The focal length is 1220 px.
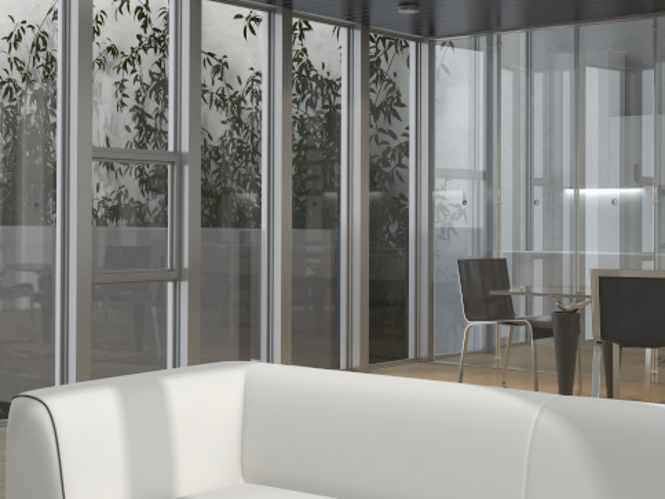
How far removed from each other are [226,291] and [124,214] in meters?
1.06

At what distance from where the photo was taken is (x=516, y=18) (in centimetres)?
908

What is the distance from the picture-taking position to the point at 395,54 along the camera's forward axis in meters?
9.94

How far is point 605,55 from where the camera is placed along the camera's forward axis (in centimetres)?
910

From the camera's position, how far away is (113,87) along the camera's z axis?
765 centimetres

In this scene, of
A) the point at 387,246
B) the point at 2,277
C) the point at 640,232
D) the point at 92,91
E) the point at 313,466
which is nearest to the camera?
the point at 313,466

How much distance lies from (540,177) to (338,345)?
205 centimetres

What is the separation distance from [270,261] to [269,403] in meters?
4.99

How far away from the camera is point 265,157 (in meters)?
8.74

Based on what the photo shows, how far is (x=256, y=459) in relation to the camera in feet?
12.5

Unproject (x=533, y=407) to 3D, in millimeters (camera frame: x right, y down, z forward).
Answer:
(540, 422, 3283)

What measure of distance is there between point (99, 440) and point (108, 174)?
14.3 feet

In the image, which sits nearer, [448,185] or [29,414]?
[29,414]

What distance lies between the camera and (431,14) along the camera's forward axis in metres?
8.92

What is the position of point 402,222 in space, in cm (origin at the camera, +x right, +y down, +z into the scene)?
(58, -22, 1005)

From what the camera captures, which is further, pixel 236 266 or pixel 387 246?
pixel 387 246

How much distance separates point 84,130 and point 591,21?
13.2 feet

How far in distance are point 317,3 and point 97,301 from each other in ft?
8.54

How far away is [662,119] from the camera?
8793mm

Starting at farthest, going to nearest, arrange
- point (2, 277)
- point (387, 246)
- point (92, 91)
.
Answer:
point (387, 246)
point (92, 91)
point (2, 277)

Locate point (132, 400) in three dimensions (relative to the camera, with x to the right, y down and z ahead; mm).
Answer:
(-581, 438, 3591)

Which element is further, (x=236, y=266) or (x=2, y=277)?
(x=236, y=266)

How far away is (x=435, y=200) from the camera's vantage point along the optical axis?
33.3 feet
